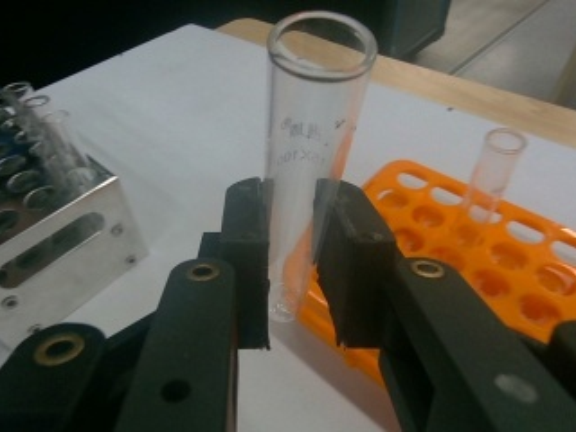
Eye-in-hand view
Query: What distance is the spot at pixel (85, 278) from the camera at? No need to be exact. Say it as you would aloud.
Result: two hundred forty millimetres
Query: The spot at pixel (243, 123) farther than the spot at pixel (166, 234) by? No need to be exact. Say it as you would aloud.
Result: ninety-eight millimetres
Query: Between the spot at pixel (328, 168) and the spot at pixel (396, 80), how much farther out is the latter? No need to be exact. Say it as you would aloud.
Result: three hundred ninety-nine millimetres
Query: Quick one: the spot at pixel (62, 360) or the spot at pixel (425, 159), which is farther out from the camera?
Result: the spot at pixel (425, 159)
